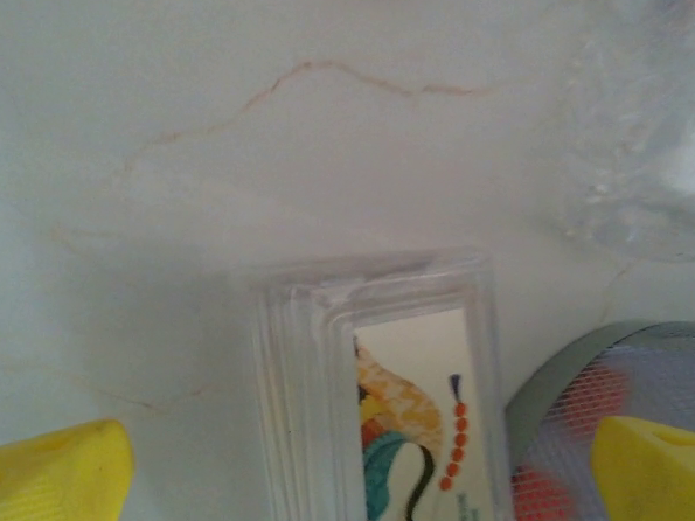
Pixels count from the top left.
My camera shows the colourful label located at column 380, row 389; should I move up or down in this frame to point straight at it? Up.
